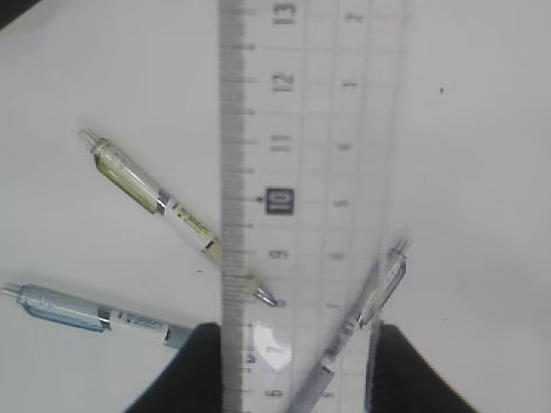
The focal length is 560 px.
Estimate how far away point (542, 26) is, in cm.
36.0
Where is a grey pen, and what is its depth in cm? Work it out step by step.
Position in the image: (48, 304)
Edge pixels: (90, 330), (97, 303)
Apparent span = √((97 − 90)² + (330 − 303)²) = 28 px
True span ≈ 1.5 cm
Depth = focal length × true span ÷ apparent span = 560 × 1.5 ÷ 28 = 30.0 cm
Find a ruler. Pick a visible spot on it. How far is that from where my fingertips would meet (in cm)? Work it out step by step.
Where the fingertips would meet: pixel (297, 365), depth ≈ 12.0 cm
Ruler: pixel (312, 48), depth ≈ 9.5 cm
Ahead = object depth − fingertip depth = 9.5 − 12.0 = -2.5 cm
Right of the fingertips ≈ 0.2 cm
Down from the fingertips ≈ -6.0 cm
Straight-line distance = √(ahead² + right² + down²) = √((-2.5)² + 0.2² + (-6.0)²) = 6.5 cm
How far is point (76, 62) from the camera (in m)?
0.316
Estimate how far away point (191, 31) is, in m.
0.325
